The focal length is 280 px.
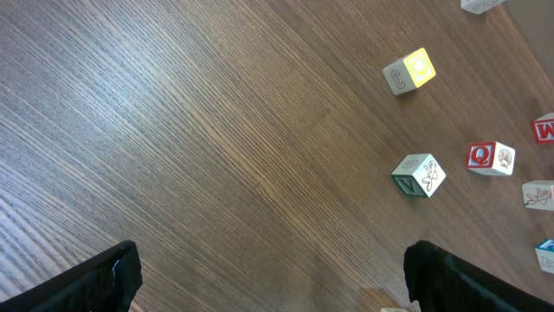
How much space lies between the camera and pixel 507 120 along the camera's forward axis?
1.129 feet

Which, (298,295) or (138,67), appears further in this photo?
(298,295)

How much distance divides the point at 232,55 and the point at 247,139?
73mm

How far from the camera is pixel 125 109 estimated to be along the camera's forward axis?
21.1cm

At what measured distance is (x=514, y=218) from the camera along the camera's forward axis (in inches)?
13.35

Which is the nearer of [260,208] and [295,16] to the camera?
[260,208]

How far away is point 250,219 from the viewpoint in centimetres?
23.6

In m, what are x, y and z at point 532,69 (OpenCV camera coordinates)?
(0.334, -0.114, 0.364)

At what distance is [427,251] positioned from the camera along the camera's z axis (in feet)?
0.285

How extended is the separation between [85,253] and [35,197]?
5.1cm

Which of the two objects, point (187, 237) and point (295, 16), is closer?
point (187, 237)

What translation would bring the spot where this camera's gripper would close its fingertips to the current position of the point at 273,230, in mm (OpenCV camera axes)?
(-2, 29, 147)

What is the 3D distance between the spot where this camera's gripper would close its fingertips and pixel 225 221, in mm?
142

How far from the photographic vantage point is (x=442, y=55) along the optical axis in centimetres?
31.5

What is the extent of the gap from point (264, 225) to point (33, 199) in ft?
0.545

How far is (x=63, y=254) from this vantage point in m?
0.194

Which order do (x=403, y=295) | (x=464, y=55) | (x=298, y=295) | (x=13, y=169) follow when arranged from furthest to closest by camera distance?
(x=464, y=55), (x=403, y=295), (x=298, y=295), (x=13, y=169)

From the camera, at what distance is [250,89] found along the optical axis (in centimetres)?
24.2

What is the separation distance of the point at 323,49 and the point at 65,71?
0.211 metres

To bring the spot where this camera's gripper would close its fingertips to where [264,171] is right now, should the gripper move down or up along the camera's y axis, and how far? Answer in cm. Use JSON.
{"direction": "up", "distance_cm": 2.2}

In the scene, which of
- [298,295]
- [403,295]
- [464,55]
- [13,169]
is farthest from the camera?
[464,55]

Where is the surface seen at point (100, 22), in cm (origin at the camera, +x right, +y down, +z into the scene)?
(-13.2, -10.0, 20.8)

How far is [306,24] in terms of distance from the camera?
0.263m

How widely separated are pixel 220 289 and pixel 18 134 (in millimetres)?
182

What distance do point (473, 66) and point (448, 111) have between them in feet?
0.231

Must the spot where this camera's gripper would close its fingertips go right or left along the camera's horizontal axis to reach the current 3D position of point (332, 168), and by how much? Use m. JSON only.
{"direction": "right", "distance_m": 0.053}

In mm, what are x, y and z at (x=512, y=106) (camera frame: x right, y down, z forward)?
(294, -64, 348)
